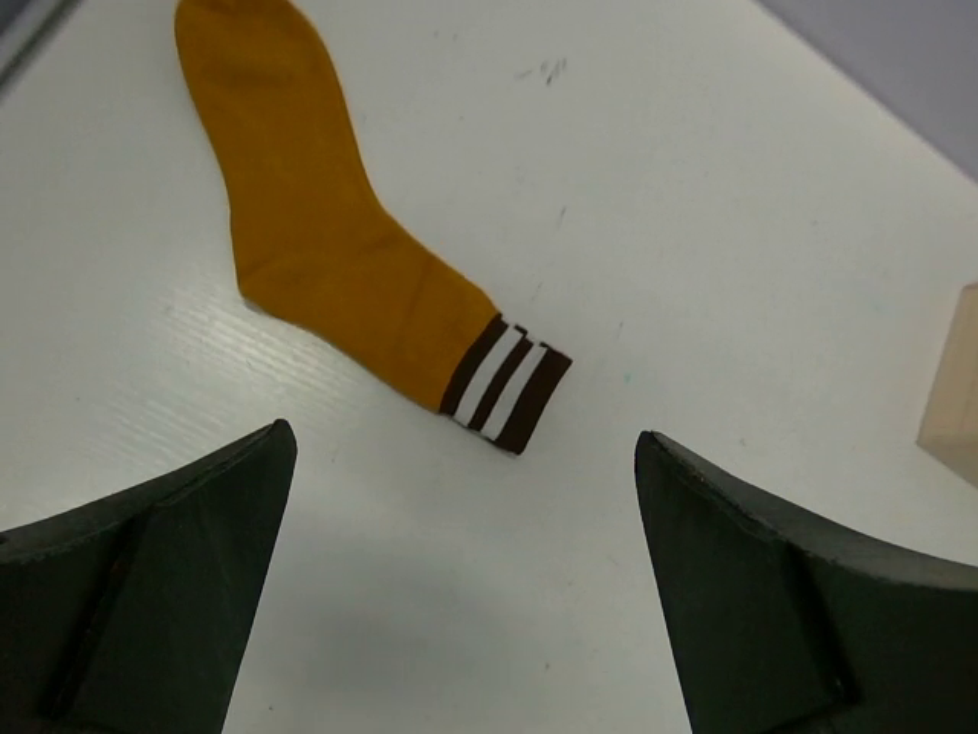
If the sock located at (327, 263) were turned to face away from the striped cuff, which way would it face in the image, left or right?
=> left
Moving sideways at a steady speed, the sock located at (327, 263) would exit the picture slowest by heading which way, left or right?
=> right
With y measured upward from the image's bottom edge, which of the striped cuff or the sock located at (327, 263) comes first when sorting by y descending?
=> the sock
